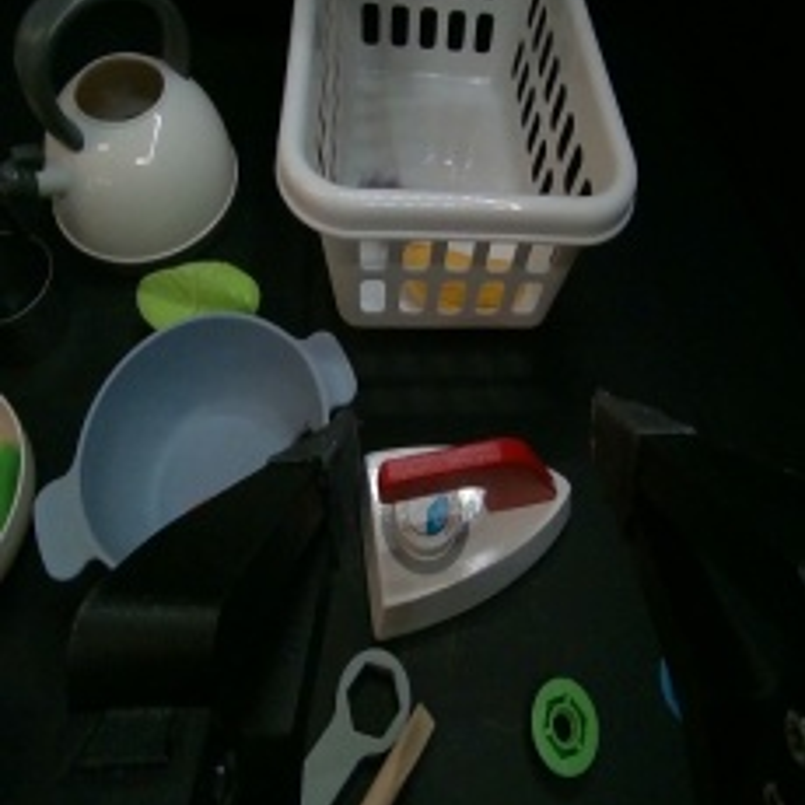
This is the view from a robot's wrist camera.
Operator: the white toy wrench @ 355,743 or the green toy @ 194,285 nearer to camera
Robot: white toy wrench
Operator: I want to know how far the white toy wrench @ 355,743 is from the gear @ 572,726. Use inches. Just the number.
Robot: 4.1
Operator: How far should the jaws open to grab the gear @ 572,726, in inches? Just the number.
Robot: 1.3
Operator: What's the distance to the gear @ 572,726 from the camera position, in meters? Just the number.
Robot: 0.267
